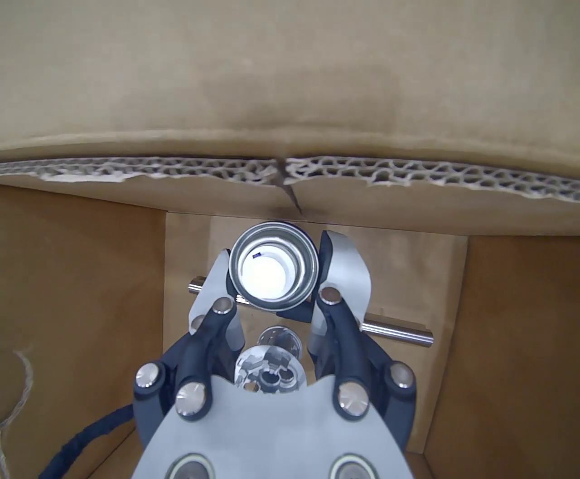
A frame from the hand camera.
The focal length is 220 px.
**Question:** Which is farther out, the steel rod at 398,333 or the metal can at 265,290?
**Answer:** The steel rod.

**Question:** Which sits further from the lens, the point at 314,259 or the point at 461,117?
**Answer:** The point at 314,259.

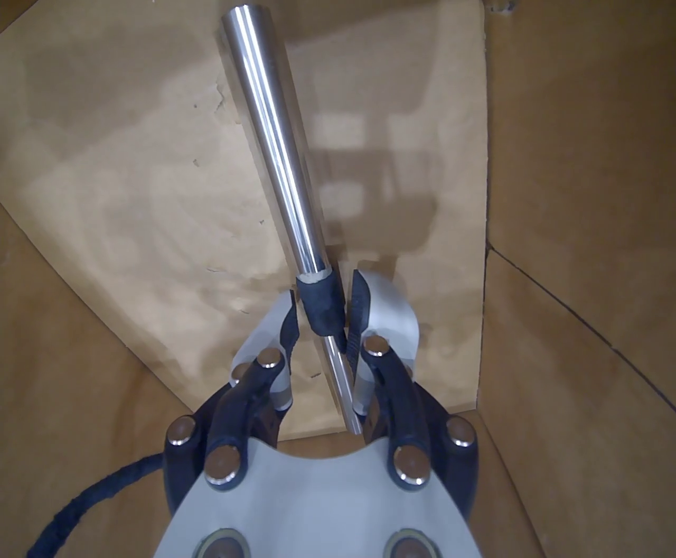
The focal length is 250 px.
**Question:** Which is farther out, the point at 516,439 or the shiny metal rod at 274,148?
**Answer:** The point at 516,439.

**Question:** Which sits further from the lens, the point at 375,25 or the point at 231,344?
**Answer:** The point at 231,344.

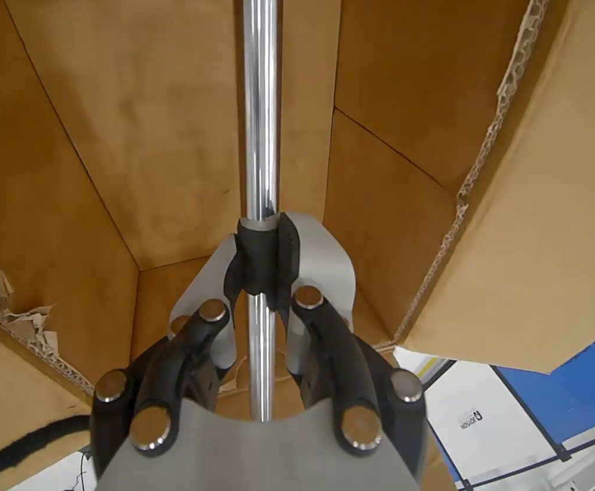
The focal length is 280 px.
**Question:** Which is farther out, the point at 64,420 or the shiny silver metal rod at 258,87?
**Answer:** The point at 64,420.

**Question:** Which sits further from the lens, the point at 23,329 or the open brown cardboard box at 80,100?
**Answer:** The open brown cardboard box at 80,100.

